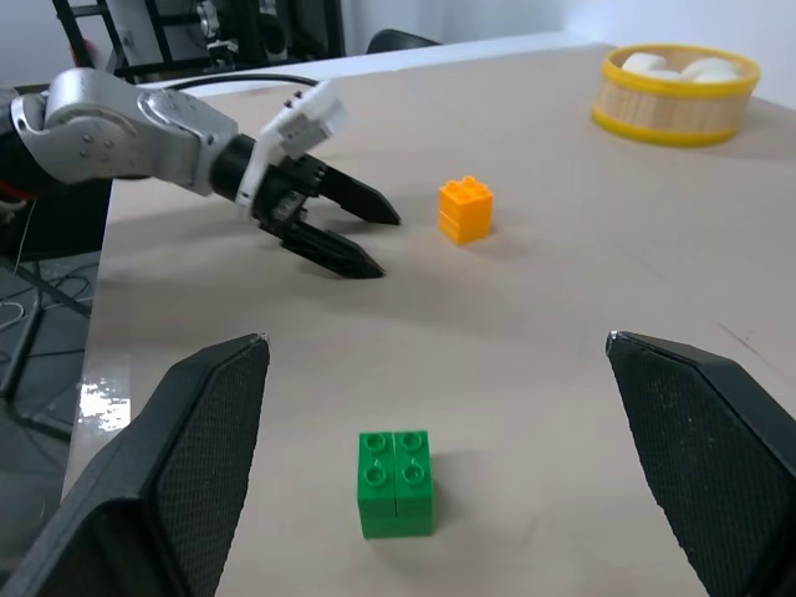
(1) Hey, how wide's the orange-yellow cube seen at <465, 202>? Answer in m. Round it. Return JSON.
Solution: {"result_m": 0.04}
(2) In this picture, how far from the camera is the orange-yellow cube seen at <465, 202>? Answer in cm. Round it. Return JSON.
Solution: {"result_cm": 35}
